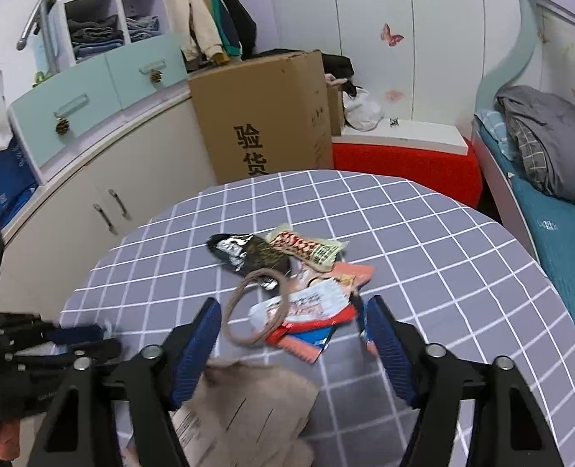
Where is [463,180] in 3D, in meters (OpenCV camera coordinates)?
(0.848, -0.260, 1.021)

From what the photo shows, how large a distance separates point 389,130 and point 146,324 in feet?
4.277

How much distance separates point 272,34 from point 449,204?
4.619ft

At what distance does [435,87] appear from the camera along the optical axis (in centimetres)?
107.3

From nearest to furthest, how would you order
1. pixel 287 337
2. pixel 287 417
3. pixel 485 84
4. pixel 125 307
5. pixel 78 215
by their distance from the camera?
1. pixel 287 417
2. pixel 287 337
3. pixel 125 307
4. pixel 78 215
5. pixel 485 84

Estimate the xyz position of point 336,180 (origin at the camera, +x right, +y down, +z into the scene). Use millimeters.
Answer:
(62, -68, 321)

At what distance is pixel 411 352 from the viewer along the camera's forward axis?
0.071 m

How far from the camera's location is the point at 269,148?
0.923 m

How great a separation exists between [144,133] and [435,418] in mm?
952

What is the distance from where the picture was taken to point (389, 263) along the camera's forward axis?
8.36 inches

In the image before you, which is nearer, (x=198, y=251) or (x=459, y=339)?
(x=459, y=339)

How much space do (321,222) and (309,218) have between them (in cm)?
1.4

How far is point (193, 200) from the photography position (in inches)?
13.65

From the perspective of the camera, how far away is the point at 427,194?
27.1cm

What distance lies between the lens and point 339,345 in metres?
0.169

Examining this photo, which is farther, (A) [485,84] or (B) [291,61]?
(A) [485,84]

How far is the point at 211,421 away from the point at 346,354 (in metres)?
0.101

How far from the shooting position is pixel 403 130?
1.148 meters

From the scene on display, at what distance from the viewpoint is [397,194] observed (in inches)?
11.05

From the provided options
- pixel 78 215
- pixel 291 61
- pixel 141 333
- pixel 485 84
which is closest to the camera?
pixel 141 333

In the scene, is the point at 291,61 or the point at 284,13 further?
the point at 284,13

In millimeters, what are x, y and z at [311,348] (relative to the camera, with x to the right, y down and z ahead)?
(16, 77, 161)

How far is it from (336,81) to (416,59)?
497 millimetres
